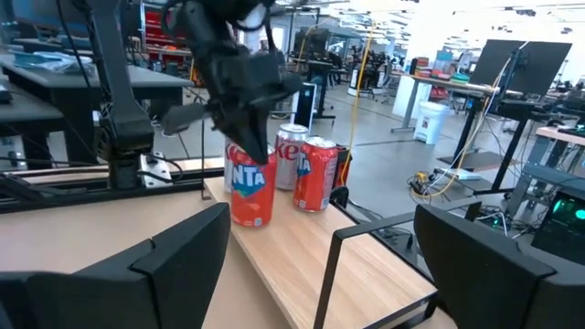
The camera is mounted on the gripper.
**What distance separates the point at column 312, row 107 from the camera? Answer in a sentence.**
The distance between the lens and the point at column 312, row 107 is 2.28 m.

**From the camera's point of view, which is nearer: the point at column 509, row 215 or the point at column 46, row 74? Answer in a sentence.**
Depth-wise, of the point at column 509, row 215 and the point at column 46, row 74, the nearer is the point at column 46, row 74.

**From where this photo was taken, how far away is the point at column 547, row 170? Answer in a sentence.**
The camera sees the point at column 547, row 170 at a depth of 2.34 m.

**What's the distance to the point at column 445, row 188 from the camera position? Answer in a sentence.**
The point at column 445, row 188 sits 2.99 m from the camera.

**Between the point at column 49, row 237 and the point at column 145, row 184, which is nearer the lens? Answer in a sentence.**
In the comparison between the point at column 145, row 184 and the point at column 49, row 237, the closer to the camera is the point at column 49, row 237.

